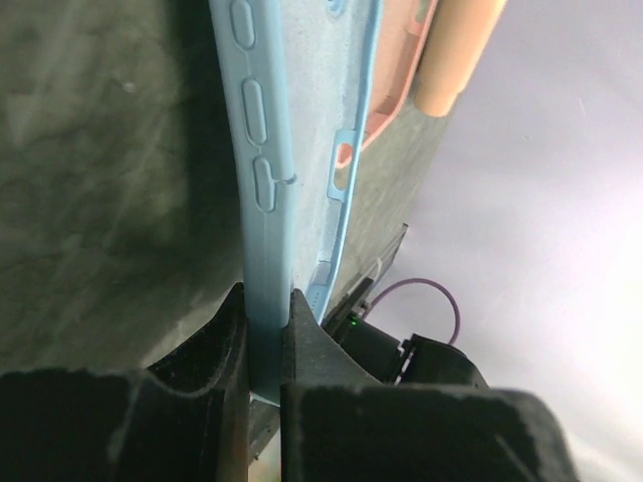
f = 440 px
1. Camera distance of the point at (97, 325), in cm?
10.1 centimeters
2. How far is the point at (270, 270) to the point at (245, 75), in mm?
46 millimeters
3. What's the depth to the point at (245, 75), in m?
0.081 meters
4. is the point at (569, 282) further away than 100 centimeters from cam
No
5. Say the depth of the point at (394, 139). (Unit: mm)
310 millimeters
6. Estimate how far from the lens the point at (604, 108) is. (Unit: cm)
54.7 centimeters
